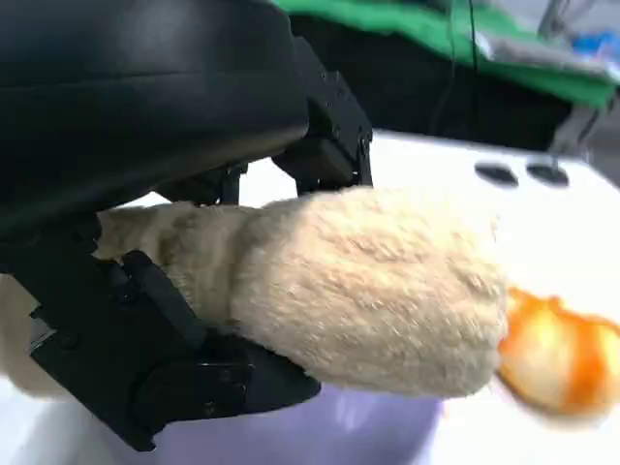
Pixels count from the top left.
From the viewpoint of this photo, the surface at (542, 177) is 0.51 m away.
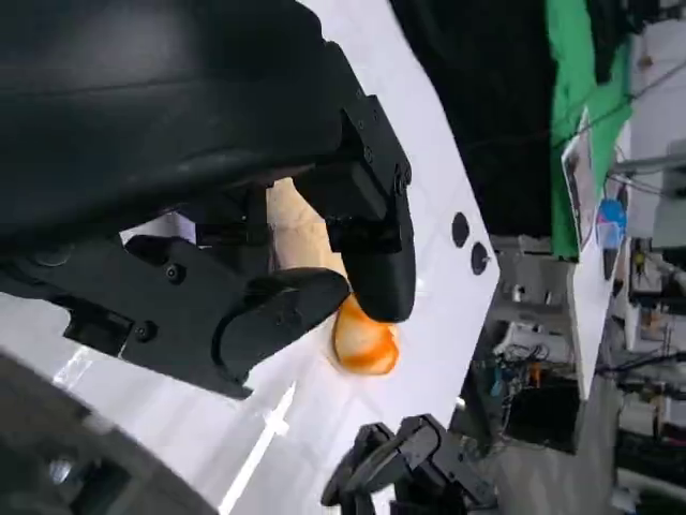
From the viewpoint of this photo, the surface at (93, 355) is 0.27 m away.
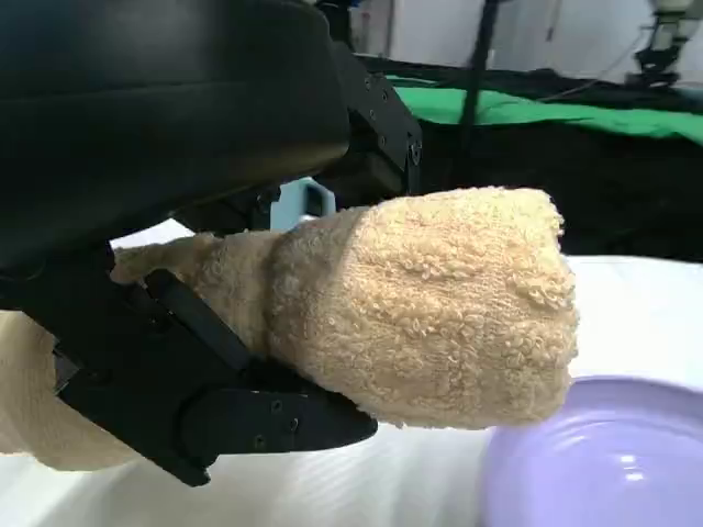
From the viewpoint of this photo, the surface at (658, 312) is 0.36 m away.
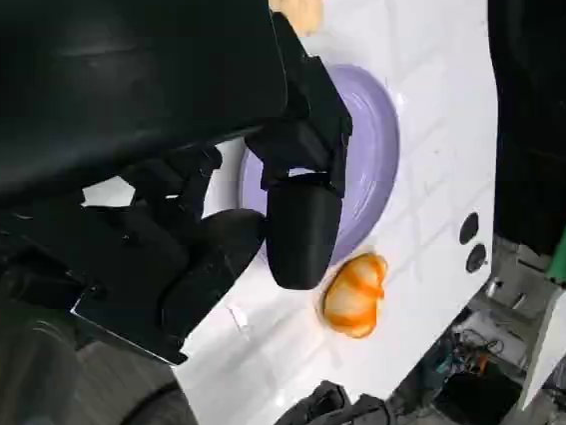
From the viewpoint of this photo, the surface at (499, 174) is 0.92 m away.
